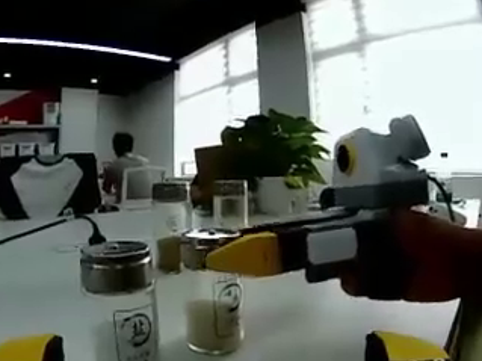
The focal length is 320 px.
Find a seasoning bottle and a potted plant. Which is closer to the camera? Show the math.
Seasoning bottle: at (114, 268), depth ~ 16.4 cm
Potted plant: at (272, 148), depth ~ 102.4 cm
Depths: 16.4 < 102.4
Closer: seasoning bottle
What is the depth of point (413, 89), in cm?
201.1
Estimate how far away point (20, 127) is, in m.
4.19
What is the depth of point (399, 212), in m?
0.20
